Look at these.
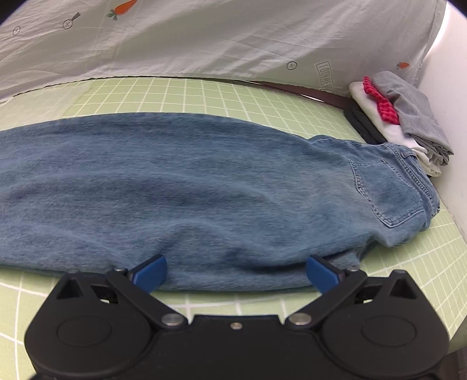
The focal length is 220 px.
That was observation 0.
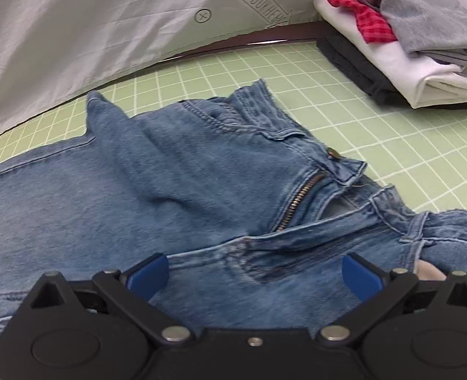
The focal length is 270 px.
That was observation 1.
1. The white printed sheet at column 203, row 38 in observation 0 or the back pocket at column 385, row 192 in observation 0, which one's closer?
back pocket
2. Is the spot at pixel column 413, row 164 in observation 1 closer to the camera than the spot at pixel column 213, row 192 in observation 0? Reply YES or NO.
NO
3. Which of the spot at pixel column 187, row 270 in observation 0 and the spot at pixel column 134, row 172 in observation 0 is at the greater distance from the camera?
spot at pixel column 134, row 172 in observation 0
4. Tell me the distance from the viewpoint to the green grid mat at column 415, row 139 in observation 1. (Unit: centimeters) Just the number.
27.8
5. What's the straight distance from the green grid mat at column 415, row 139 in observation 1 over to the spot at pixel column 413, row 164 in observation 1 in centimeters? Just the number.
5.3
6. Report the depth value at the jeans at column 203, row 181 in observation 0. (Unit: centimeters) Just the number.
20.5
